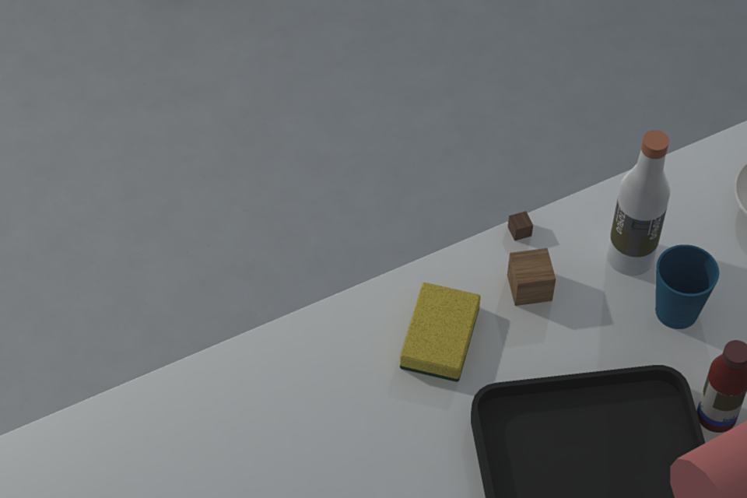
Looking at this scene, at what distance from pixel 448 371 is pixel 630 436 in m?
0.226

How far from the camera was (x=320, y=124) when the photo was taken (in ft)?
10.816

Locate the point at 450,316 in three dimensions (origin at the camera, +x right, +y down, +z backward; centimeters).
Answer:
(9.2, 8.1, -222.1)

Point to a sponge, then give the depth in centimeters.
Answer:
[440, 331], 220.8 centimeters

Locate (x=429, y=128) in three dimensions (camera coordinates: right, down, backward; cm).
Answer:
(9.9, -21.5, -329.5)

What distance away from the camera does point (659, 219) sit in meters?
2.209

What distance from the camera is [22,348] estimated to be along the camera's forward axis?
9.885ft

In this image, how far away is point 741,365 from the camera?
2.061 meters

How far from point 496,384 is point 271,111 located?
125.8 centimetres

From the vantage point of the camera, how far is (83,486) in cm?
211.1

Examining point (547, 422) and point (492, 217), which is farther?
point (492, 217)

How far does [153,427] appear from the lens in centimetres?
215.8

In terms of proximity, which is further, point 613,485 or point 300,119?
point 300,119

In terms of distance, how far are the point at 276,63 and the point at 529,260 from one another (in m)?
1.242

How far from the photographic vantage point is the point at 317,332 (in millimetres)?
2239

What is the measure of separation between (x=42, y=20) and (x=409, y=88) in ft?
2.296

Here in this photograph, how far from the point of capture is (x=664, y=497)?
6.925 ft

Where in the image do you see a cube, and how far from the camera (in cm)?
(520, 226), 230.7 cm

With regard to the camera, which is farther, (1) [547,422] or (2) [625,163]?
(2) [625,163]
